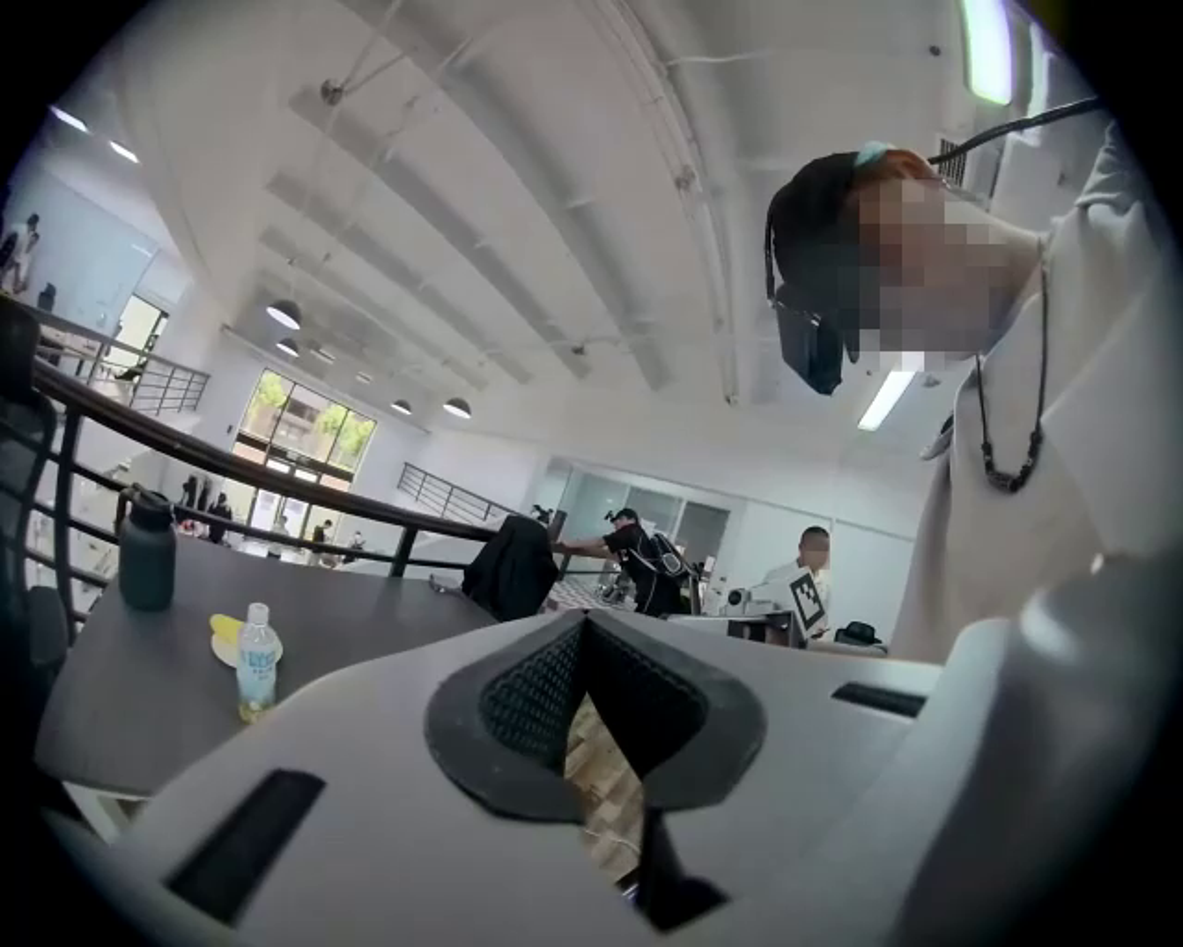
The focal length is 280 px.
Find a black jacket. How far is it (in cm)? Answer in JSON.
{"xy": [511, 578], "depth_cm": 102.9}
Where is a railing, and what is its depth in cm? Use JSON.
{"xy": [474, 511], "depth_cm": 462.6}
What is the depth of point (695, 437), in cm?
365.0
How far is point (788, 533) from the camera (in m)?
2.93
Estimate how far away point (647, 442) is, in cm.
389.1
